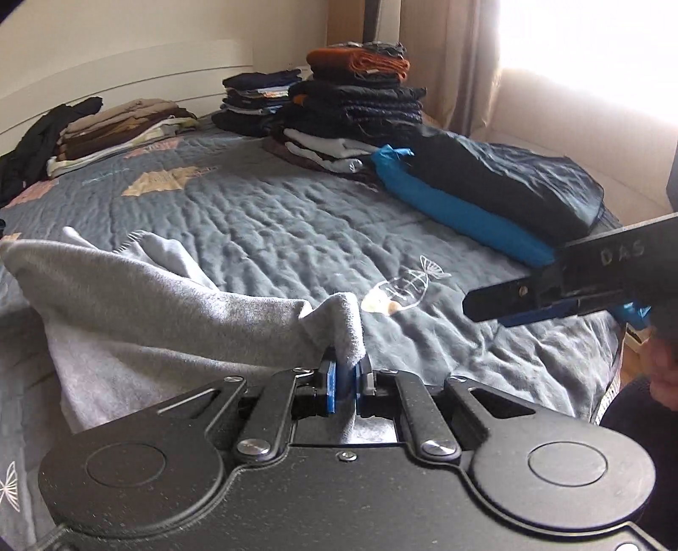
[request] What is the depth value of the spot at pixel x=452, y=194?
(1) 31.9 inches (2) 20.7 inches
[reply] (2)
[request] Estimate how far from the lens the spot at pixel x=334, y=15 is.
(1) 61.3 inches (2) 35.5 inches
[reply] (1)
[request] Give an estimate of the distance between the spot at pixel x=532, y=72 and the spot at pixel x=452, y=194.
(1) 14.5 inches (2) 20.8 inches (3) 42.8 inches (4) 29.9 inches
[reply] (3)
